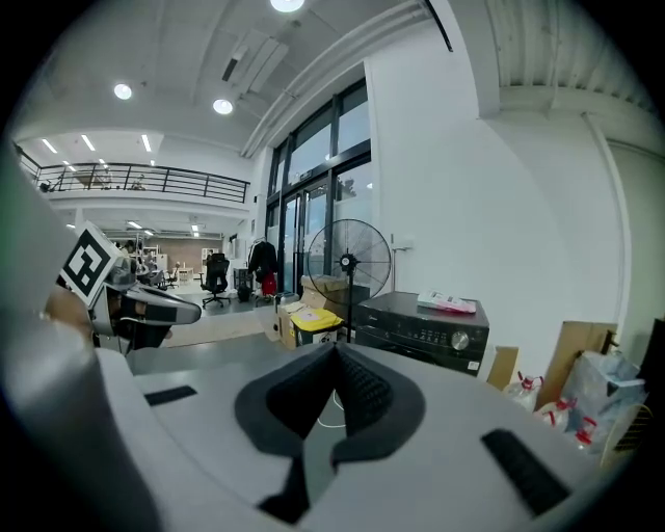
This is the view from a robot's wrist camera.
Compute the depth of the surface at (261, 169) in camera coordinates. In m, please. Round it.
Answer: 4.13 m from the camera.
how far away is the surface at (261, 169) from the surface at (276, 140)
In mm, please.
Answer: That's roughly 1036 mm.
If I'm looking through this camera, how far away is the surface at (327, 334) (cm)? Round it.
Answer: Estimated at 129 cm.
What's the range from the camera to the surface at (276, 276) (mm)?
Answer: The surface at (276, 276) sits about 3623 mm away.
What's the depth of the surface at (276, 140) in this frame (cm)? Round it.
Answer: Close to 390 cm.
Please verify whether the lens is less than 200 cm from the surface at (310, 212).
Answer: no
